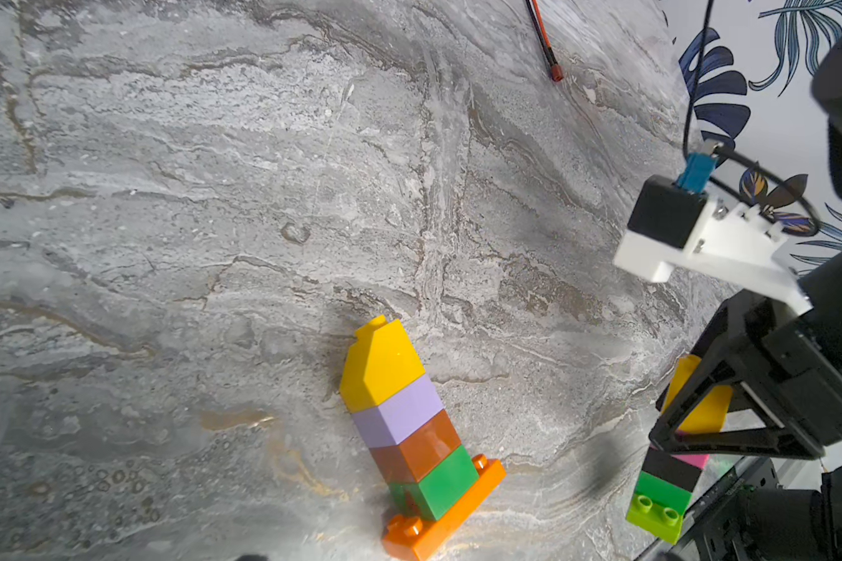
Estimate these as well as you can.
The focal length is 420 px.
Which is safer from a crop that removes the top part of the photo, the lego tower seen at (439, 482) or the yellow top brick seen at (384, 368)? -> the lego tower
If fog creeps into the image from the bottom edge, which of the lego tower or the yellow top brick seen at (384, 368) is swallowed first? -> the lego tower
